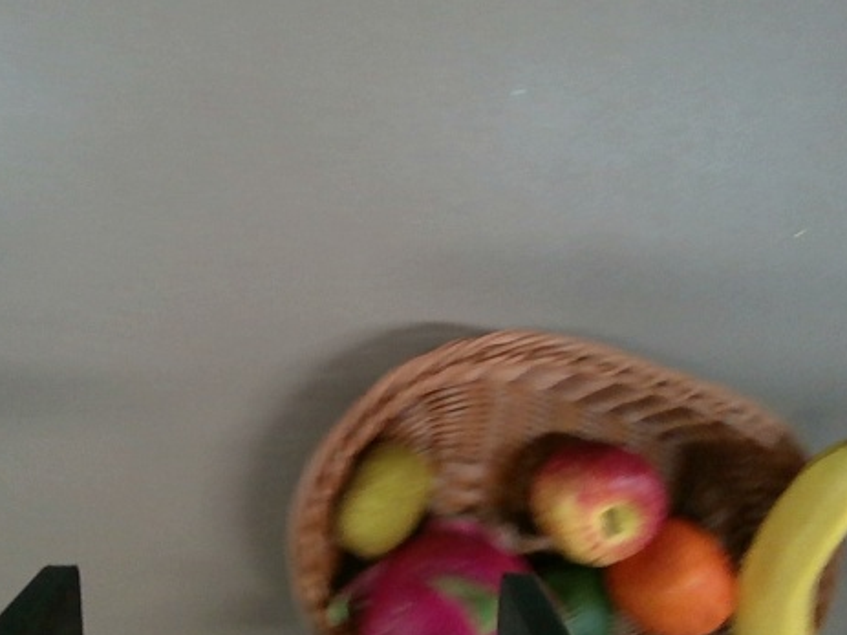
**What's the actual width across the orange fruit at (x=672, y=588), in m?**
0.068 meters.

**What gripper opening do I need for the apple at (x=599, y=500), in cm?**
7.2 centimeters.

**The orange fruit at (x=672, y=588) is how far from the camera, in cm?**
40.7 centimeters.

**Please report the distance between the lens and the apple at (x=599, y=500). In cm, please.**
39.9 centimeters.

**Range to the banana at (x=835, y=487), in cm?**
38.7 centimeters.

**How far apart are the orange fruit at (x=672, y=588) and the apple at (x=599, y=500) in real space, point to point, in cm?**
7.0 centimeters.

